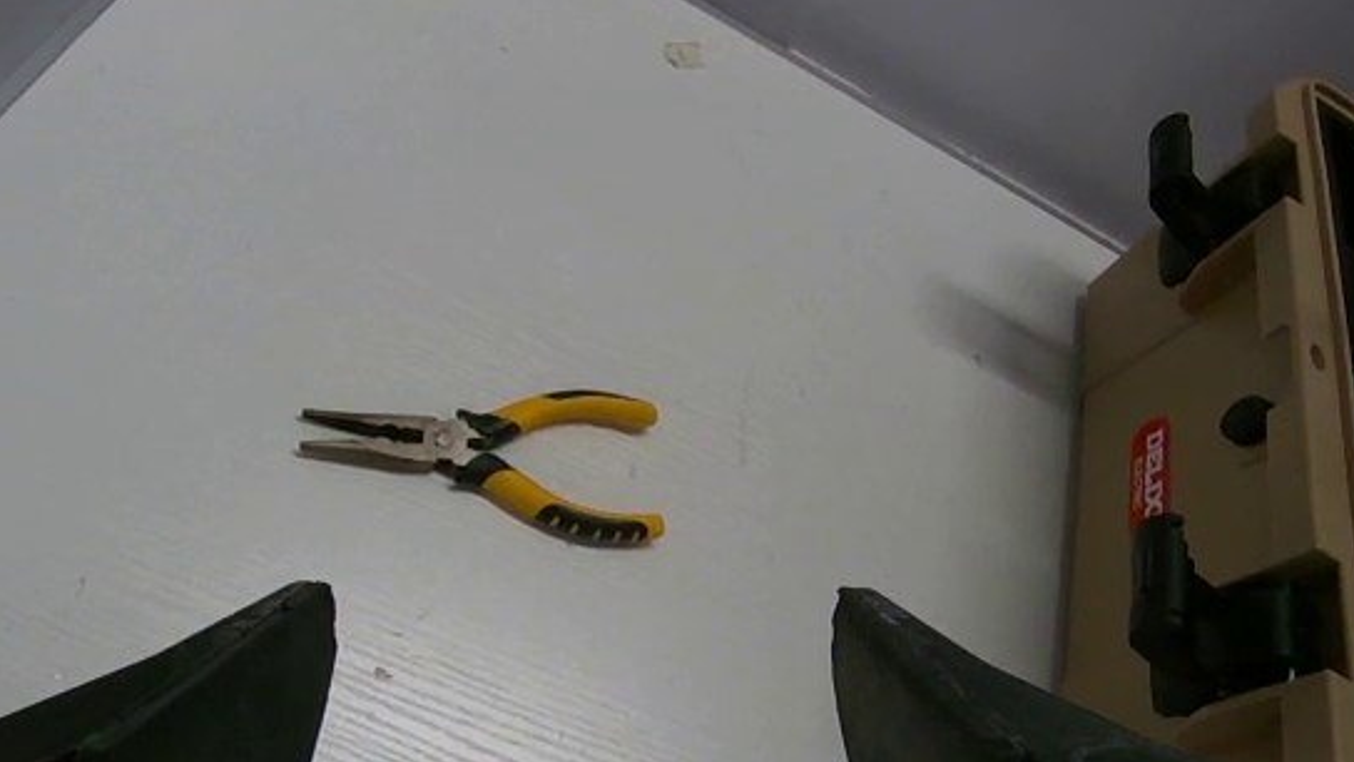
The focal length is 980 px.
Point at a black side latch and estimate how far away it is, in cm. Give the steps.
Pixel: (1198, 215)
Opposite edges: (1151, 200), (1278, 200)
Apparent size = 1278 - 1151 = 127 px
Actual size: about 6.1 cm
Depth = focal length * actual size / apparent size = 980 * 6.1 / 127 = 47.1 cm
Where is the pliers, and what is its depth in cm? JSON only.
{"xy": [459, 444], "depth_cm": 42.9}
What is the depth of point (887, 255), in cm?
60.5
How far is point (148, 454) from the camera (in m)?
0.39
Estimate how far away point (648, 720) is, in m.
0.42
